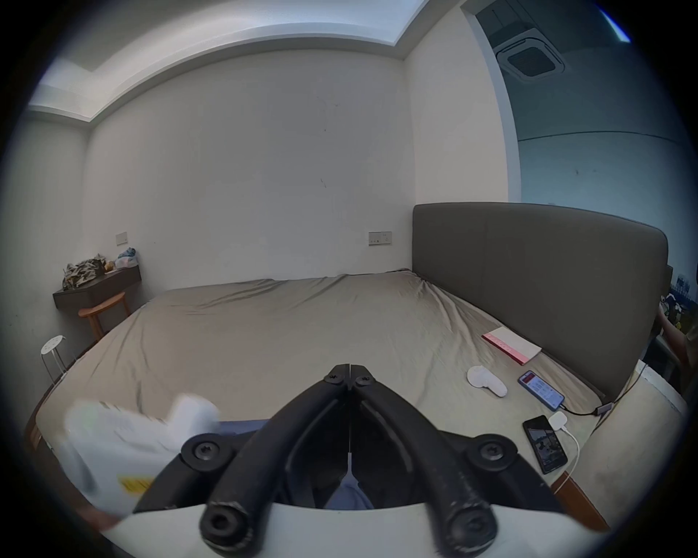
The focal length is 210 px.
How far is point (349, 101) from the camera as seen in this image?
113.3cm

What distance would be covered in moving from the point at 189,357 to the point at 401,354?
0.76 meters

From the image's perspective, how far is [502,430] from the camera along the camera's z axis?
299mm

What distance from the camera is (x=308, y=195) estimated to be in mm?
1296

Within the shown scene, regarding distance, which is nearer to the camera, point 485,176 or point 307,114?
point 485,176

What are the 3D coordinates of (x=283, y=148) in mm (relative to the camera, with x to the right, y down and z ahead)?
(-440, -881, 1165)

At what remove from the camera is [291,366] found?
0.58 metres

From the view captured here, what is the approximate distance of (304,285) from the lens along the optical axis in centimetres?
129.3

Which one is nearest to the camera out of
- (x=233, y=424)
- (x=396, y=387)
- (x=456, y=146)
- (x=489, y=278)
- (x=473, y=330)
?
(x=233, y=424)

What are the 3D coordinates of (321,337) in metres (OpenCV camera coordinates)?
(-0.103, 0.215, 0.745)

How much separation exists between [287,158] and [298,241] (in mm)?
581

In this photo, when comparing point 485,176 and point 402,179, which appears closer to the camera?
point 485,176

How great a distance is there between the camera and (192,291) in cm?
121.3

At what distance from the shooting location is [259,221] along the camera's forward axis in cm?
127.8

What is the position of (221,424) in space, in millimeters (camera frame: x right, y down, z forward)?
(-301, 344, 348)

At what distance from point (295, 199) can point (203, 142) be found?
0.85m

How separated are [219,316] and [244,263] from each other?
0.56 m

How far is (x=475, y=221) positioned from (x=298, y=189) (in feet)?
3.54

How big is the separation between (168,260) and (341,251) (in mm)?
1361

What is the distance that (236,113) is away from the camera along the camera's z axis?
1.00 metres

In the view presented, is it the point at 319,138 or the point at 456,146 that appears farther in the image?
the point at 319,138

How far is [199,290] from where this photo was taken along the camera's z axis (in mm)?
1233

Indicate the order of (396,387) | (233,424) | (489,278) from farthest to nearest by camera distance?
1. (489,278)
2. (396,387)
3. (233,424)
